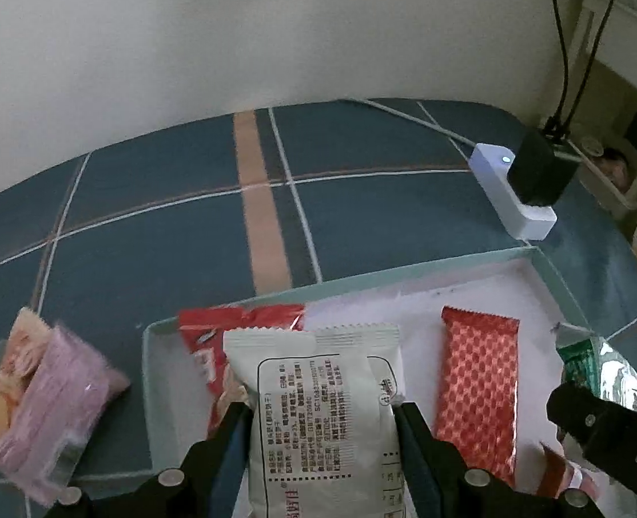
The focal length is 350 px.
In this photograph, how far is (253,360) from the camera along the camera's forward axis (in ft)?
0.341

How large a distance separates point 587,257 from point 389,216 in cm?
21.7

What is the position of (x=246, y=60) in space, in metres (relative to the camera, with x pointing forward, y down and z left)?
(0.369, -0.241, 0.083)

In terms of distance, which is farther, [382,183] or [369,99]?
[369,99]

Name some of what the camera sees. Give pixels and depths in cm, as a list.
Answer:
- matt checked cloth (150, 226): 28.3 cm
- white snack packet (322, 438): 9.1 cm
- tray (150, 386): 16.9 cm
- red wrapper (479, 386): 18.9 cm

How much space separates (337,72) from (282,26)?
96mm

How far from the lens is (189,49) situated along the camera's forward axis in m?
0.335

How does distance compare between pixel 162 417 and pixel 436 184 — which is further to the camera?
pixel 436 184

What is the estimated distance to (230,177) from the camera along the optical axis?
324 mm

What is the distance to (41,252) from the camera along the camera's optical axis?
0.266 m

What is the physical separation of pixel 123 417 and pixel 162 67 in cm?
36.7

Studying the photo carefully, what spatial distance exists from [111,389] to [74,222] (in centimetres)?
20.3

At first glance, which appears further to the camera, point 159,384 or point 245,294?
point 245,294

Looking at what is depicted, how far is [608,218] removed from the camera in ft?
1.101

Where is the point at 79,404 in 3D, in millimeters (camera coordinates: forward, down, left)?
(151, 75, 135)

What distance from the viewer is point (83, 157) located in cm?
36.8

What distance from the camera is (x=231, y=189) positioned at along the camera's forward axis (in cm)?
31.2

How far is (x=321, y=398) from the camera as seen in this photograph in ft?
0.318
